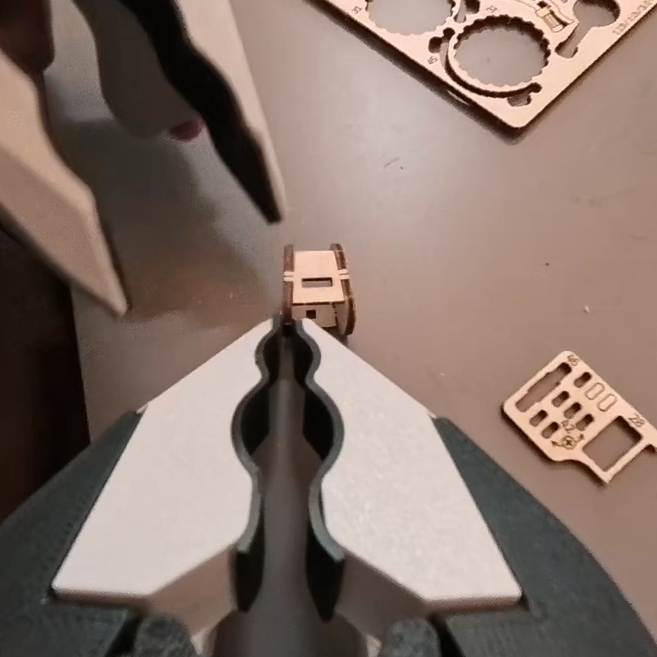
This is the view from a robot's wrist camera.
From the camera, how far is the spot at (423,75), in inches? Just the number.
7.7
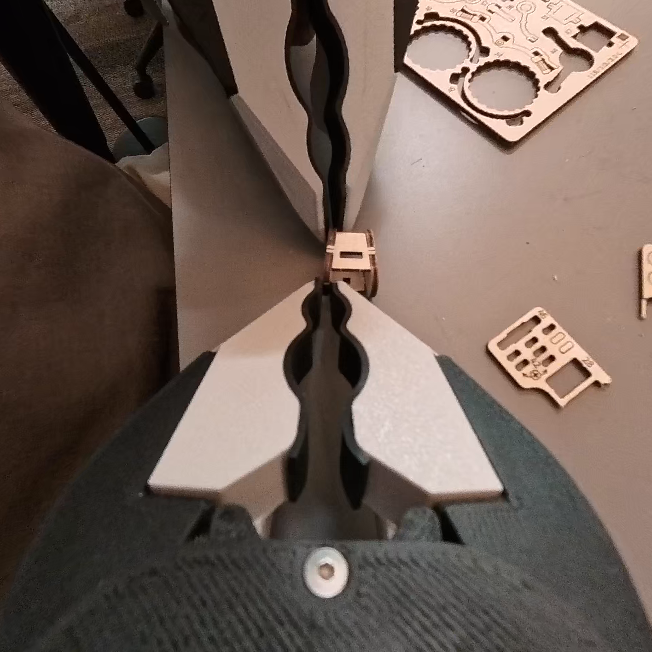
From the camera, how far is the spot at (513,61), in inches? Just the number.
7.2
